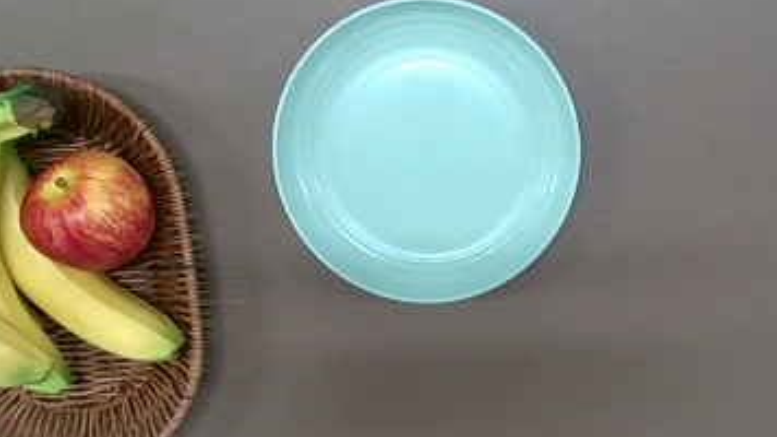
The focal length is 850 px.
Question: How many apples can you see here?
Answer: There is one apple.

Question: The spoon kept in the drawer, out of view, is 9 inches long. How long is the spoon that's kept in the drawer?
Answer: The spoon is 9 inches long.

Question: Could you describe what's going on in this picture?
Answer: A brown wicker basket of fruit sits at the left, partly cut off by the edge of the photo. To its right is a round, pale mint-green plate, and both rest on a plain grey-brown surface.

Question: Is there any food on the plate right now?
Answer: No, the plate is empty.

Question: How wide is the red apple at (x=90, y=208) where the fingers would close on it?
Answer: Approximately 78 millimeters.

